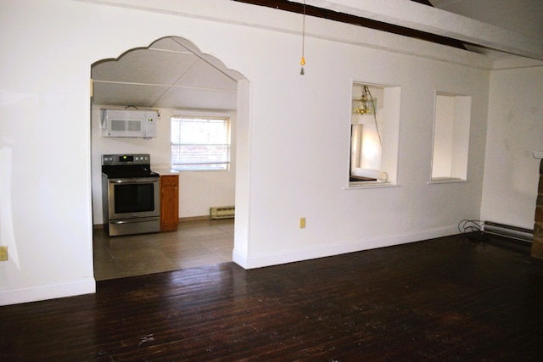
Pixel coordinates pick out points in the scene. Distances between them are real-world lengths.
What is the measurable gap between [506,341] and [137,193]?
4546mm

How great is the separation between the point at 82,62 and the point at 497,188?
5759 mm

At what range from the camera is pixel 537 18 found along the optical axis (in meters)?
5.20

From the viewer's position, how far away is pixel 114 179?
5.50 meters

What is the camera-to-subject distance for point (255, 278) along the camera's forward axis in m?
4.07

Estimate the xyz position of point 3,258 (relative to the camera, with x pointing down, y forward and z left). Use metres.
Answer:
(0.60, 3.24, 2.08)

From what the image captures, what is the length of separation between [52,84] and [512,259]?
520 cm

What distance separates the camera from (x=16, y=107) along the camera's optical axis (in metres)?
3.18

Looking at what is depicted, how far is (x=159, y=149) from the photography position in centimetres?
643

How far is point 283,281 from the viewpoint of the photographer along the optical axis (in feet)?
13.2

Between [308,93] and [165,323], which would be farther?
[308,93]

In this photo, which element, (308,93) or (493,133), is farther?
(493,133)

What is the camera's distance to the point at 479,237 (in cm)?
589

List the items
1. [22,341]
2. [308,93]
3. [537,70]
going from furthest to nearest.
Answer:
[537,70], [308,93], [22,341]

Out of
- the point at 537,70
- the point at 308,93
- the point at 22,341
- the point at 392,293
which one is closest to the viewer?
the point at 22,341

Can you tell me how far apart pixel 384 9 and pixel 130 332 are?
324cm

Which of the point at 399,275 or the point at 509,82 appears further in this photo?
the point at 509,82

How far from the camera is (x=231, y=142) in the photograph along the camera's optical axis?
7.07 m

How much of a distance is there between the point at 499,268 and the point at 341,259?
1.74 metres

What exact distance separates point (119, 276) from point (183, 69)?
2.41 meters

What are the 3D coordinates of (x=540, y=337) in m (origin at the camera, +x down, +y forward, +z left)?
(1.14, 3.03, -1.96)

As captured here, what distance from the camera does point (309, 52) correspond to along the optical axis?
14.7ft

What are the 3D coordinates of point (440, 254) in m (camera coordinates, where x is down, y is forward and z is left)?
(0.90, 5.10, -2.07)
